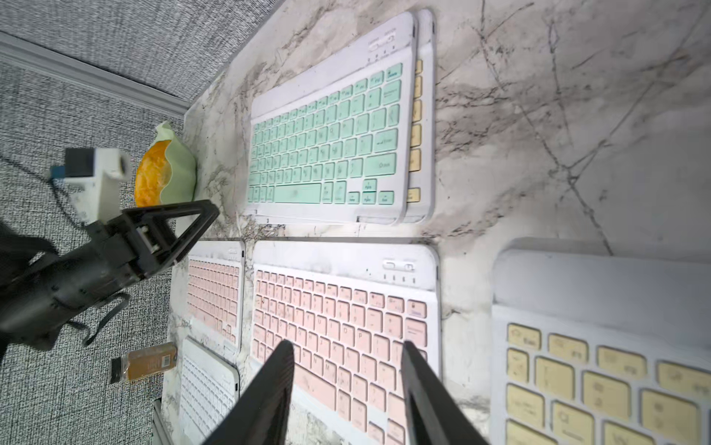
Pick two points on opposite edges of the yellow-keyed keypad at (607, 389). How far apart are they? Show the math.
Physical size ~ 1.5 cm
Edges: (601, 411), (611, 378)
Apparent size = sqrt((611 - 601)**2 + (411 - 378)**2) = 34 px
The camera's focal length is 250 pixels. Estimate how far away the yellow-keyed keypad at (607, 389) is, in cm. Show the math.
Distance = focal length * physical size / apparent size = 250 * 1.5 / 34 = 11.0 cm
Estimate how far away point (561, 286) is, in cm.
12.4
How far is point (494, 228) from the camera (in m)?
0.15
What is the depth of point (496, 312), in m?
0.14
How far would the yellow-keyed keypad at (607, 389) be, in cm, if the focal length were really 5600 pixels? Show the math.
Distance = focal length * physical size / apparent size = 5600 * 1.5 / 34 = 247.1 cm
